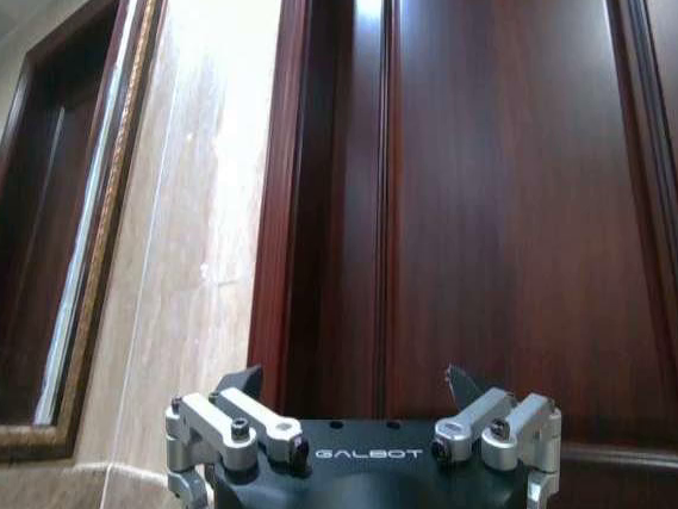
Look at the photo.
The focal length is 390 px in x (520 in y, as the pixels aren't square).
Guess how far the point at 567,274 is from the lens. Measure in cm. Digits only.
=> 52.5
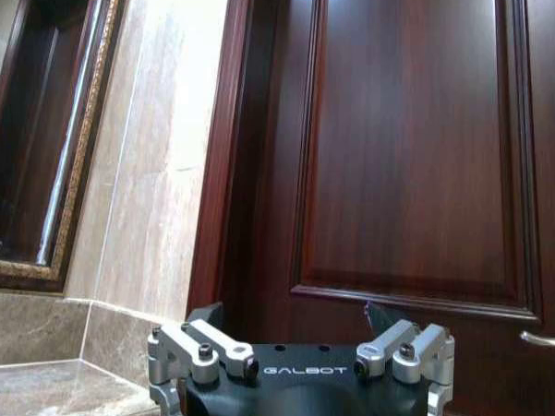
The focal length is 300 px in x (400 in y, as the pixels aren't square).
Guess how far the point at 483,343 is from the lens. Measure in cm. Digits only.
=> 43.1
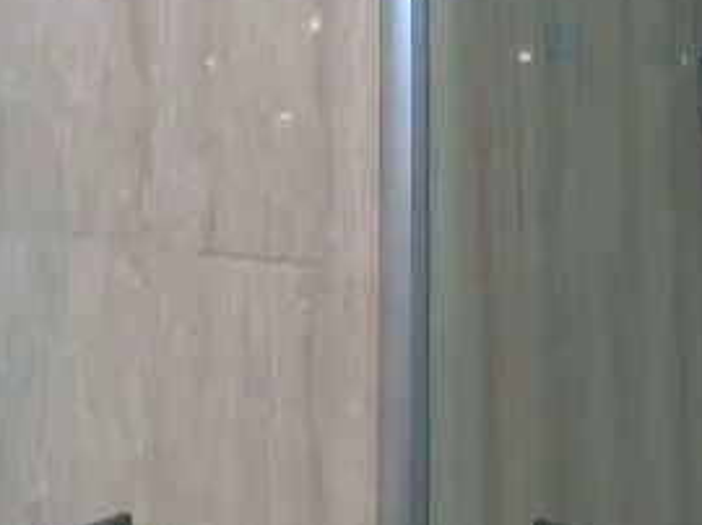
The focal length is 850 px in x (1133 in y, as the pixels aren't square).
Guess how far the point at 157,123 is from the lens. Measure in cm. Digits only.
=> 70.2
